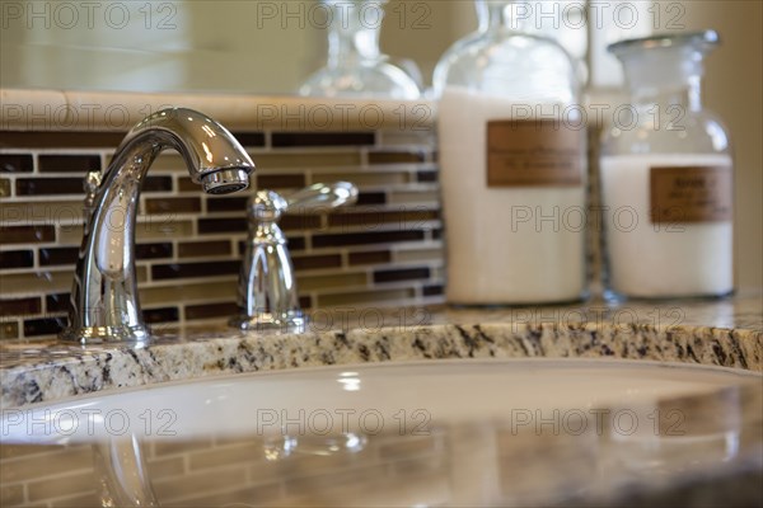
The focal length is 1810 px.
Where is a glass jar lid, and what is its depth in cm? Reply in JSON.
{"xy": [666, 41], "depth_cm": 128.9}
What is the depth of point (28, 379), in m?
1.035
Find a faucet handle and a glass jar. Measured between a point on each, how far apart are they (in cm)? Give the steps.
Faucet handle: pixel (276, 258), depth ≈ 115.9 cm
Glass jar: pixel (666, 178), depth ≈ 128.1 cm
Offset in the image plane ≈ 27.6 cm
Depth offset = 128.1 - 115.9 = 12.2 cm
Distance = sqrt(offset in the image plane^2 + depth offset^2) = sqrt(27.6^2 + 12.2^2) = 30.2 cm
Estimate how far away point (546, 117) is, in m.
1.251
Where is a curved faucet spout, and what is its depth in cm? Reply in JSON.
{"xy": [120, 210], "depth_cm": 109.2}
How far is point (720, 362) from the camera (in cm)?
111.1
